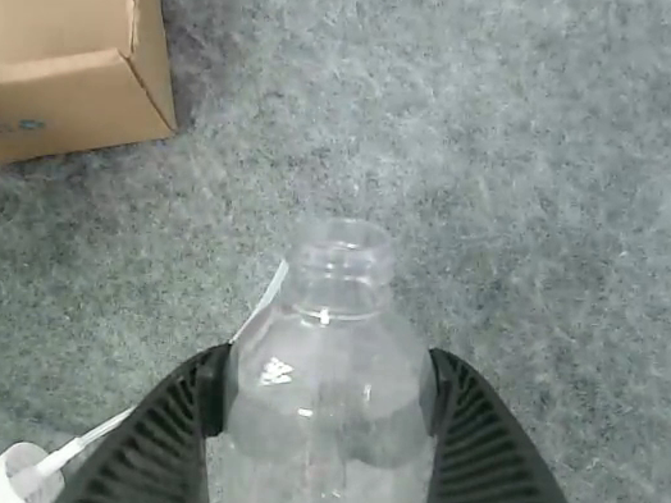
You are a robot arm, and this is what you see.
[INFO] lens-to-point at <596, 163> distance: 22.4 centimeters
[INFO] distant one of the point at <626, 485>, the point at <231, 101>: the point at <231, 101>
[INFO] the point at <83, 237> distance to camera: 21.6 centimeters
